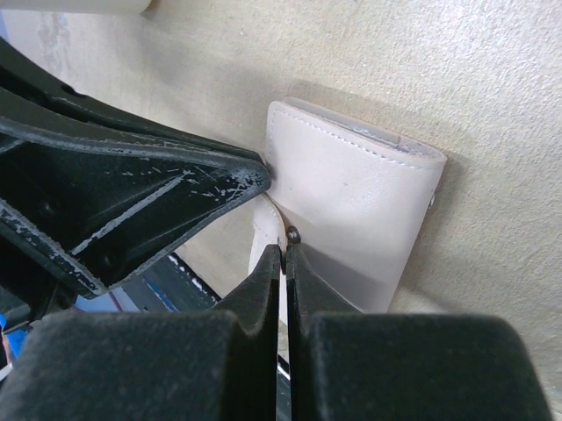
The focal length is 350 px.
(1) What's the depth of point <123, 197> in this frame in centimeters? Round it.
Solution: about 13 centimetres
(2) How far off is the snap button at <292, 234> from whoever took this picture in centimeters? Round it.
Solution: about 15 centimetres
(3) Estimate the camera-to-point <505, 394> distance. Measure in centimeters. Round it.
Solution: about 3 centimetres
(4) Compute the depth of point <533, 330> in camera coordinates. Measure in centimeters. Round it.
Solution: about 11 centimetres
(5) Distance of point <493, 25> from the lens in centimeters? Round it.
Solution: about 10 centimetres
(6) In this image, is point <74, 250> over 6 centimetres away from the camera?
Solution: yes
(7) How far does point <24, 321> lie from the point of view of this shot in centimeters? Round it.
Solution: about 12 centimetres
